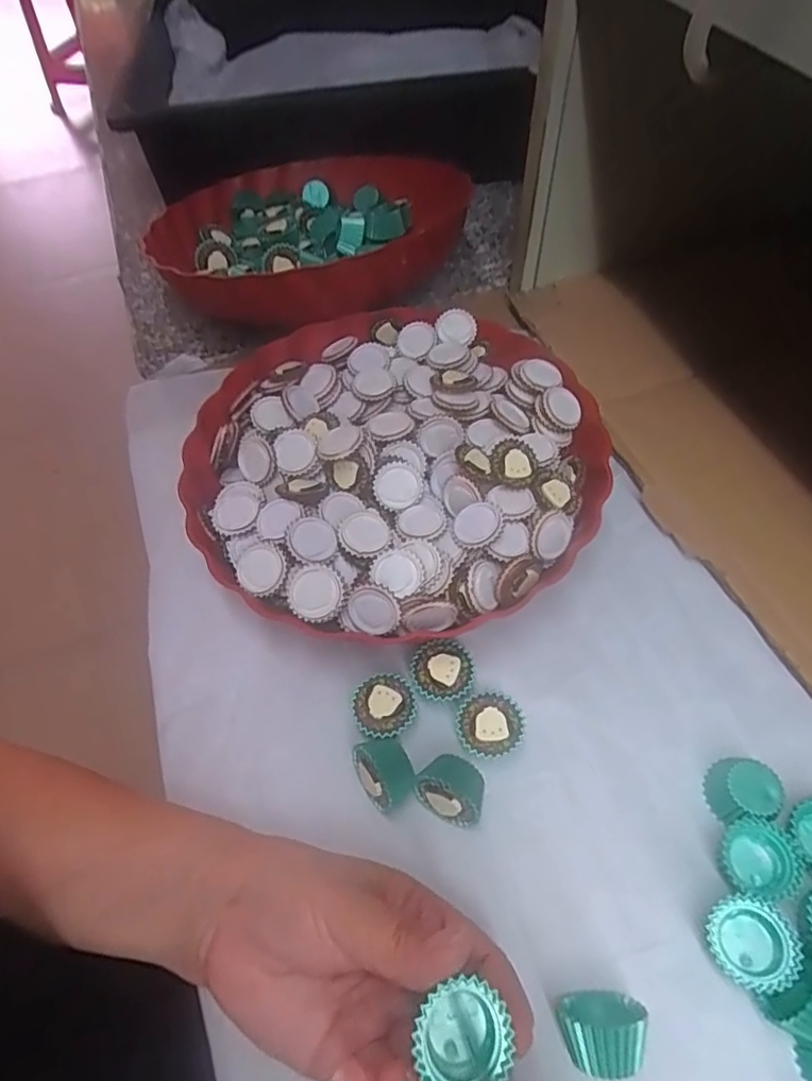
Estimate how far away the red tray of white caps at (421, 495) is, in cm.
36.9
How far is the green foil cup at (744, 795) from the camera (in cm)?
28.3
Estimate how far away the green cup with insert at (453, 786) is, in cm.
28.6
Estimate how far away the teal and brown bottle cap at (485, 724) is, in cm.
30.3
